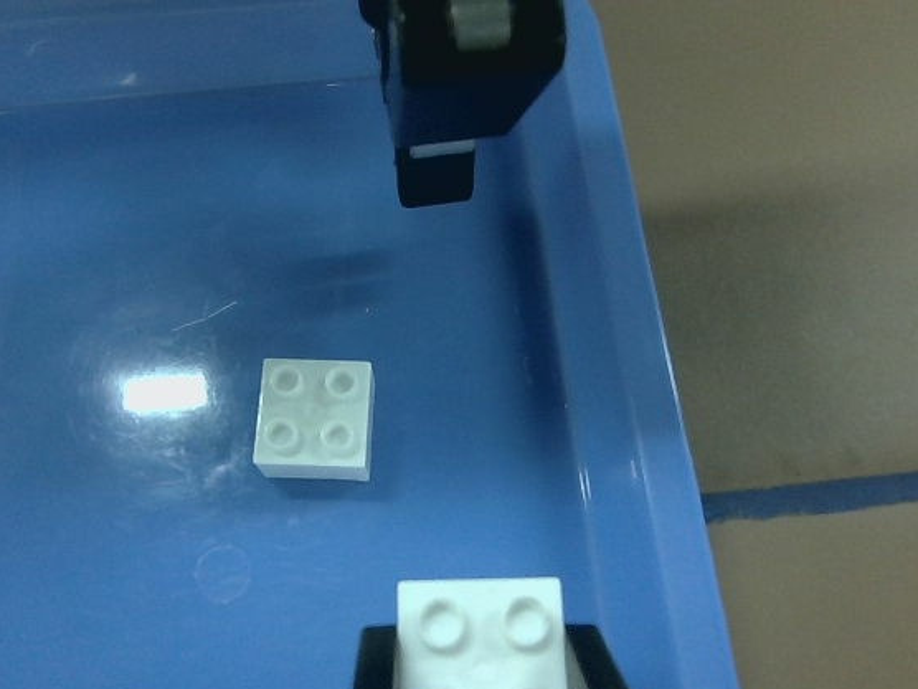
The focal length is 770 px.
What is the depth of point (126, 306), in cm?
25.5
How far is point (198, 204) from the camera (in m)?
0.266
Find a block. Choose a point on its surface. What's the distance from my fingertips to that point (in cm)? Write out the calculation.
Where the fingertips would meet: at (479, 673), depth ≈ 16.0 cm
Block: at (314, 403), depth ≈ 22.5 cm
Forward = object depth − fingertip depth = 22.5 − 16.0 = 6.5 cm
Right of the fingertips ≈ -4.3 cm
Down from the fingertips ≈ -5.5 cm
Total distance = √(forward² + right² + down²) = √(6.5² + (-4.3)² + (-5.5)²) = 9.5 cm
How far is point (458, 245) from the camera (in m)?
0.260
